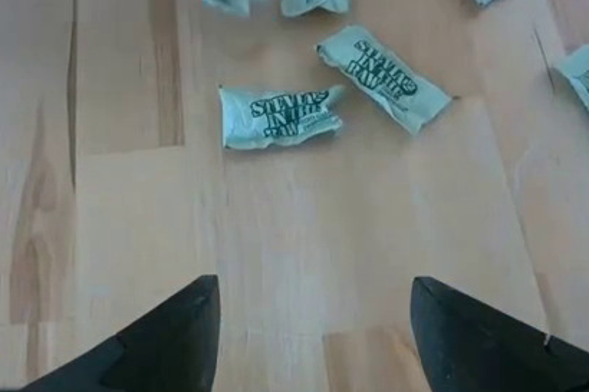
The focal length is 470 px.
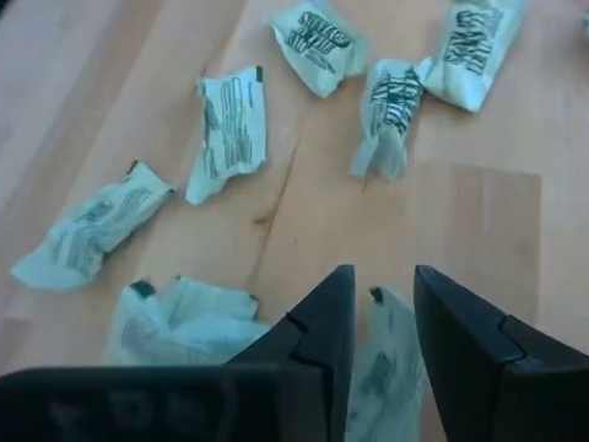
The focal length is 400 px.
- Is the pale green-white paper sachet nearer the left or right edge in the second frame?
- left
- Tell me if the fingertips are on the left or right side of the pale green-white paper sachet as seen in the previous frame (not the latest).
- left
